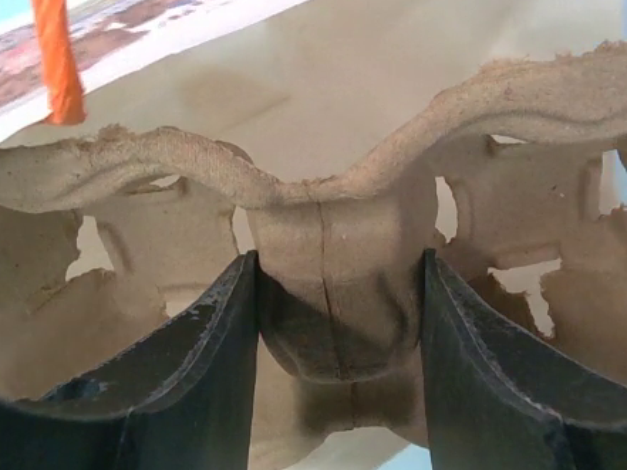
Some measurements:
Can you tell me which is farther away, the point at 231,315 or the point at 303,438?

The point at 303,438

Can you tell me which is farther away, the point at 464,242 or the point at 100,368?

The point at 464,242

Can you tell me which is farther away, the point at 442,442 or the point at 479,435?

The point at 442,442

